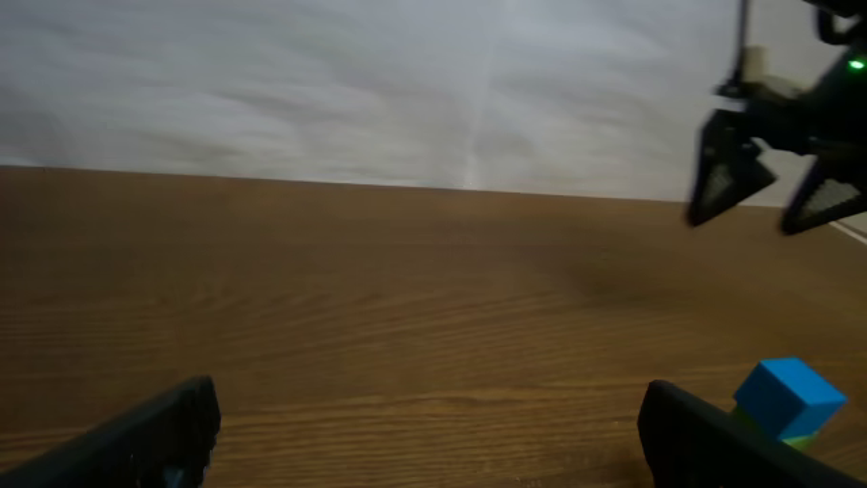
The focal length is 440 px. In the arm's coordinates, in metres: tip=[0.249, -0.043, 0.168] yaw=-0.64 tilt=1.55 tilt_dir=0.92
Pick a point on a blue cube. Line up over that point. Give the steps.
Blue cube: at (789, 397)
Where the gripper would land: below the picture
Error right in the picture ~ 0.196 m
Error up in the picture ~ 0.104 m
Picture right, in the arm's axes = (cos(yaw), sin(yaw)) = (cos(-0.64), sin(-0.64)) = (0.802, -0.597)
Picture up, in the arm's axes = (-sin(yaw), cos(yaw)) = (0.597, 0.802)
Move = error right * picture right + error up * picture up = 0.196 * (0.802, -0.597) + 0.104 * (0.597, 0.802) = (0.219, -0.034) m
New position = tip + move = (0.249, -0.043) + (0.219, -0.034) = (0.468, -0.077) m
Length of the move = sqrt(0.219**2 + (-0.034)**2) = 0.222 m
Lined up already (within 0.02 m)? 0.222 >= 0.02, so no
